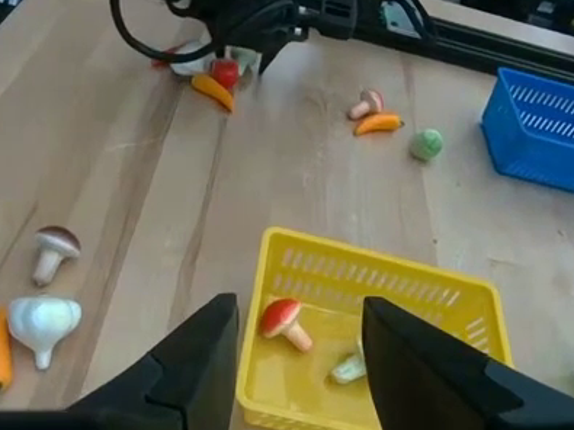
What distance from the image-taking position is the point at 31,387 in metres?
0.245

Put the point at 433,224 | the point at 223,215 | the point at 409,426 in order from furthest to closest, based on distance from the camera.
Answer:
1. the point at 433,224
2. the point at 223,215
3. the point at 409,426

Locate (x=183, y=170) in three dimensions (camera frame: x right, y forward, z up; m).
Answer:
(-0.083, 0.378, 0.035)

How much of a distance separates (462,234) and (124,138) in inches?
11.65

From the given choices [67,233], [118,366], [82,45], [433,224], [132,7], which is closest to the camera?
[118,366]

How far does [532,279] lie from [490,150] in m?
0.156

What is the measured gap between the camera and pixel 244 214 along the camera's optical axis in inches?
14.38

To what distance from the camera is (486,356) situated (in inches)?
3.10

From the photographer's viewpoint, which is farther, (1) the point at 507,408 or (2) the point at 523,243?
(2) the point at 523,243

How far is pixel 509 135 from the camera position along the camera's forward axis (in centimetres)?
46.7

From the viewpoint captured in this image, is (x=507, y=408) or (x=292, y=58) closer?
(x=507, y=408)

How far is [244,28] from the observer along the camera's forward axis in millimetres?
361

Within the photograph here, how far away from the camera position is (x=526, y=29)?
732mm

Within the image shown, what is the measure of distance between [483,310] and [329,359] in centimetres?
10.1

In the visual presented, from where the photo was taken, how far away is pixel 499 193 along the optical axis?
462 mm

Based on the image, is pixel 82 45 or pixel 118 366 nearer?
pixel 118 366

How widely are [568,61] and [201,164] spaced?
0.543 m

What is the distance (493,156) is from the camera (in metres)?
0.490

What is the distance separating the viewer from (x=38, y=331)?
0.239 meters

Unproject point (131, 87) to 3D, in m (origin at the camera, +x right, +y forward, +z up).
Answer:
(-0.142, 0.427, 0.115)

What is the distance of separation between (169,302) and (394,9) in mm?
493

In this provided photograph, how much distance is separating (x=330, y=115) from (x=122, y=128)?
20.1cm

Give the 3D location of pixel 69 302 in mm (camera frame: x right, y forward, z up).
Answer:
(-121, 254, -49)
